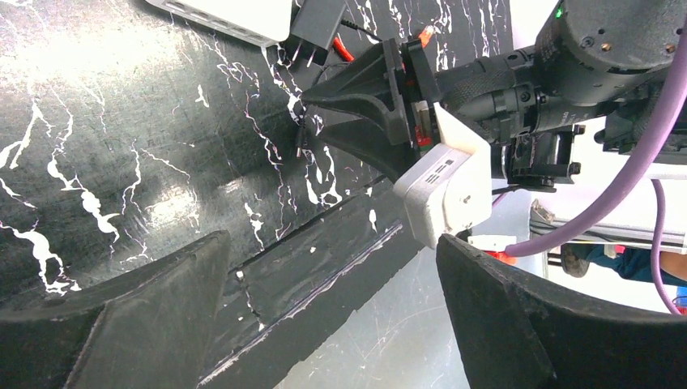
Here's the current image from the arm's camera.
<question>Answer this for the image: the point at (30, 281) closer to the camera than the point at (544, 331)? (Y/N)</question>
<answer>N</answer>
<question>What distance is the point at (64, 183) from the camera at?</question>
<answer>20.1 cm</answer>
<question>From where this photo was taken, how far away is the point at (320, 331)?</question>
<answer>35.0 cm</answer>
<question>What depth does the camera see the point at (647, 39) at?</question>
<answer>14.2 cm</answer>
<question>For this image, determine the depth of the point at (541, 37).</question>
<answer>18.0 cm</answer>
<question>Is it more than 40 cm from the camera to the point at (636, 113)? (Y/N)</question>
<answer>N</answer>
<question>Checking: how far is the point at (544, 331) from the point at (320, 331)?</question>
<answer>30.3 cm</answer>
